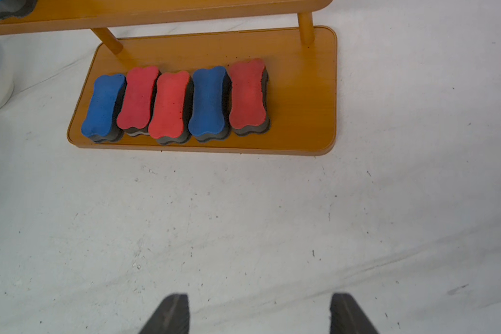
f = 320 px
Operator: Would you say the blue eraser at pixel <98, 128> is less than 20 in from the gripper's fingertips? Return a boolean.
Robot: True
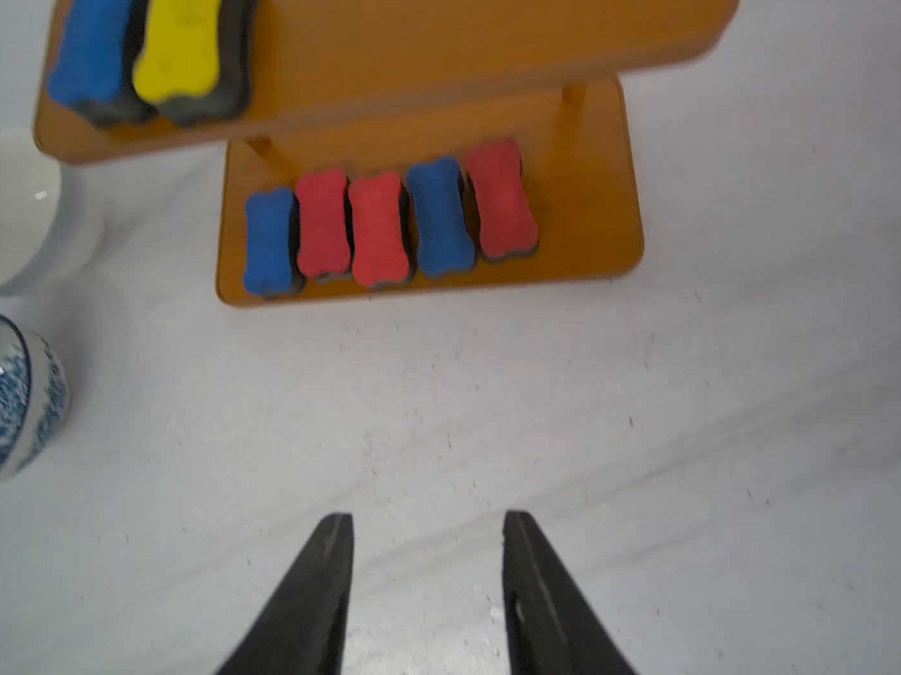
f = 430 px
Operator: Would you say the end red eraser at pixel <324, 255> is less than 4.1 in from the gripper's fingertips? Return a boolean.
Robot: False
